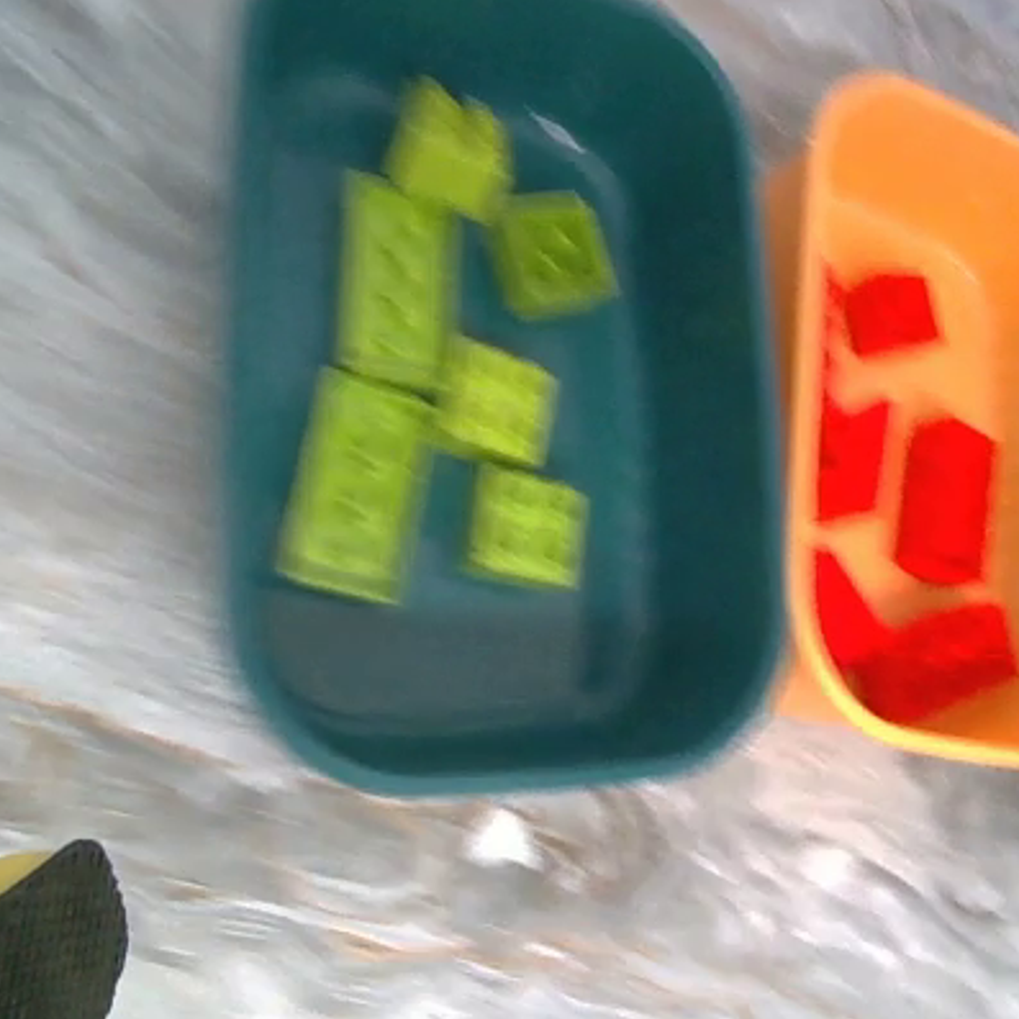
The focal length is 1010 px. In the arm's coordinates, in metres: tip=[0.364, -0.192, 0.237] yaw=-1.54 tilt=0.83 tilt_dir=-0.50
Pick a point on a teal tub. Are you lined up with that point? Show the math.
Teal tub: pixel (501, 737)
Where the gripper would land if it went straight down: (218, 824)
Error right in the image: about 0.083 m
Error up in the image: about 0.025 m
Image right, in the arm's axes = (cos(yaw), sin(yaw)) = (cos(-1.54), sin(-1.54)) = (0.031, -1.000)
Image up, in the arm's axes = (-sin(yaw), cos(yaw)) = (1.000, 0.031)
Move = error right * image right + error up * image up = 0.083 * (0.031, -1.000) + 0.025 * (1.000, 0.031) = (0.028, -0.082) m
New position = tip + move = (0.364, -0.192) + (0.028, -0.082) = (0.392, -0.274) m
Length of the move = sqrt(0.028^2 + (-0.082)^2) = 0.087 m
Lined up (within 0.02 m)? 0.087 >= 0.02, so no
